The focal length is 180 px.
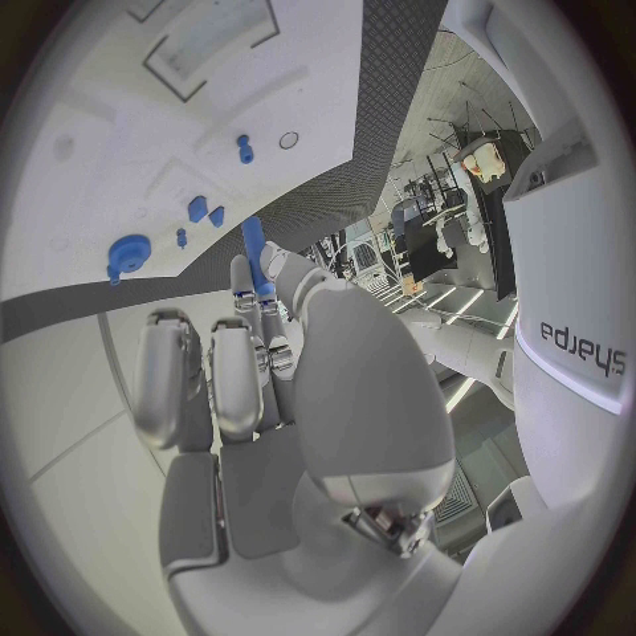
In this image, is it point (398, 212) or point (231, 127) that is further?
point (398, 212)

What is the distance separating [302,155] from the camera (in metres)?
0.188

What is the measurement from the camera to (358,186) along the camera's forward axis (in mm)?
342

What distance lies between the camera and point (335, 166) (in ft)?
0.791

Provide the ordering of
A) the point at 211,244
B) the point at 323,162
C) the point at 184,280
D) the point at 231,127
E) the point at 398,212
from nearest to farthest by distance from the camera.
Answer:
the point at 231,127 → the point at 323,162 → the point at 211,244 → the point at 184,280 → the point at 398,212

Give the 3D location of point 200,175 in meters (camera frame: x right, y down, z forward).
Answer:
(-0.114, -0.116, 0.140)

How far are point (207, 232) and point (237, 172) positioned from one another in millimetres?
122

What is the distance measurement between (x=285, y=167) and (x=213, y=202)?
0.098 m

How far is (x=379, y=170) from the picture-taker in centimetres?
30.1

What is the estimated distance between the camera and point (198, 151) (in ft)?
0.374

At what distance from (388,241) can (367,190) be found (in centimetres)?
343.4

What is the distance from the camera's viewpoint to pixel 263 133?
0.132 meters

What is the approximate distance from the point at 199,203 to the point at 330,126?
0.545 feet

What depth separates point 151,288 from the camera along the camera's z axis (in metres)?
0.297

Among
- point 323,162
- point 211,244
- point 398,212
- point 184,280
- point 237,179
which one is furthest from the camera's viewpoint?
point 398,212

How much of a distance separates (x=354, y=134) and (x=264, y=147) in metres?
0.126

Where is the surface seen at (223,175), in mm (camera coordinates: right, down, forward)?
(-97, -124, 157)

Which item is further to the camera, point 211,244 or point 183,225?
point 211,244

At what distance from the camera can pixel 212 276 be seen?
1.523 feet

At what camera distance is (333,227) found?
1.806ft

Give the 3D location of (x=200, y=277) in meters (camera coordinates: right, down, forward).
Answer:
(-0.299, -0.085, 0.421)

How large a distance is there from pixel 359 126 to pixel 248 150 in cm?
15.1
